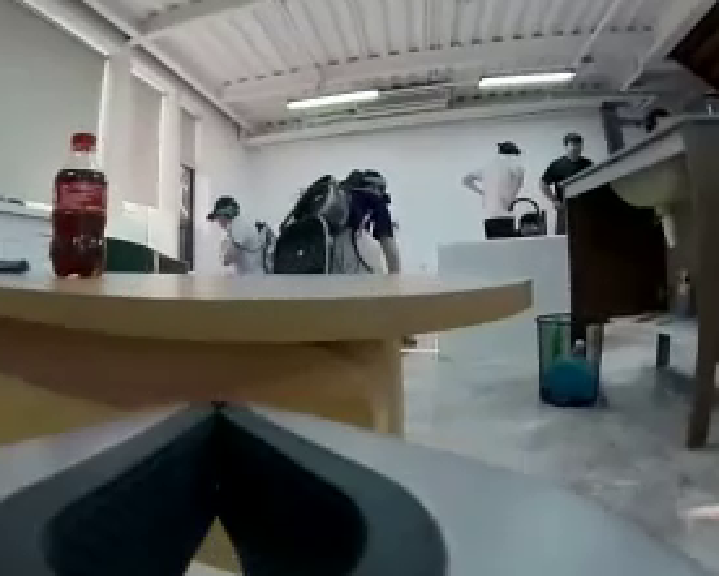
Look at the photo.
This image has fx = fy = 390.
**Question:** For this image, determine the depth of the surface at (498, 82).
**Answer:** 436 cm

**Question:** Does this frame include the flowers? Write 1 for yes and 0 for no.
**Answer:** 0

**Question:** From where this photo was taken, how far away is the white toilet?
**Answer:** No white toilet in this image

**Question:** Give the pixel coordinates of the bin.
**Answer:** (569, 360)

